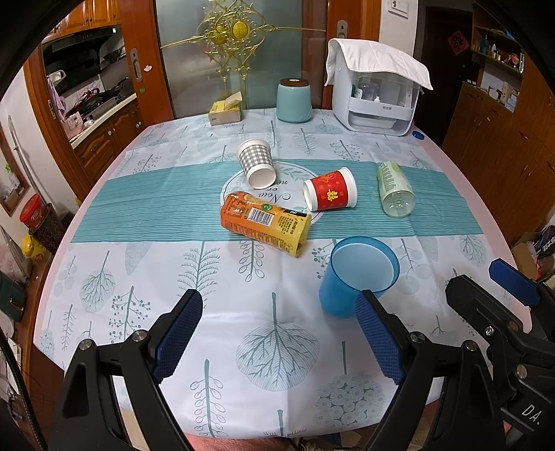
Prompt: Two claims: the blue plastic cup at (359, 275) is to the left of the grey checked paper cup at (255, 163), or the blue plastic cup at (359, 275) is to the right of the grey checked paper cup at (255, 163), from the camera's view. Which direction appears in the false claim: right or left?
Response: Left.

Prompt: If a lamp at the camera lit two equally pale objects, which would get more light, the blue plastic cup at (359, 275) or the red paper cup at (330, 194)?
Response: The blue plastic cup.

Prompt: Is it correct to say that the grey checked paper cup at (255, 163) sits farther from the camera than the blue plastic cup at (359, 275)?
Response: Yes.

Prompt: If this photo were rotated 180 degrees, would the white covered rack at (376, 97) end up left of centre?
Response: Yes.

